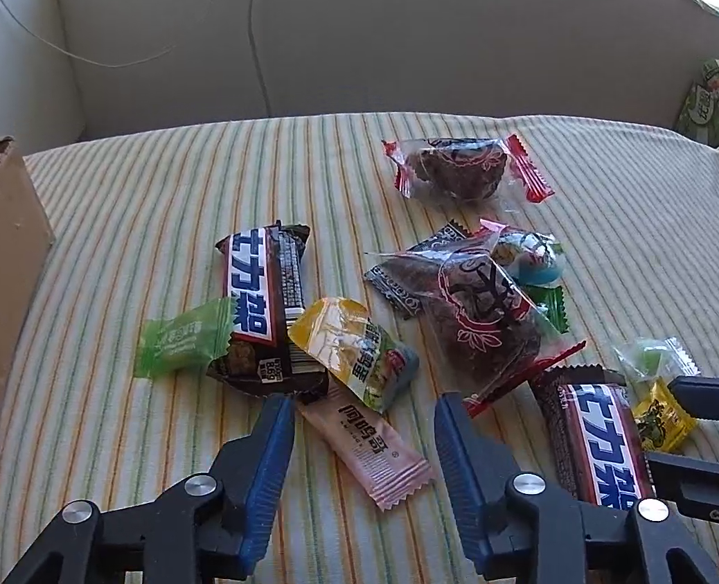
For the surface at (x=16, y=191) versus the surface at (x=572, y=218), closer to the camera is the surface at (x=16, y=191).
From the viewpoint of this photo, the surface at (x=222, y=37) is forty-nine centimetres away.
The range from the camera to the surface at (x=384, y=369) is thirteen centimetres.
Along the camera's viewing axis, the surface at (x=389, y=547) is eleven centimetres out.
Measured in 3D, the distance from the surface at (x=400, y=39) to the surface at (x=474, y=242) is fifty-one centimetres.
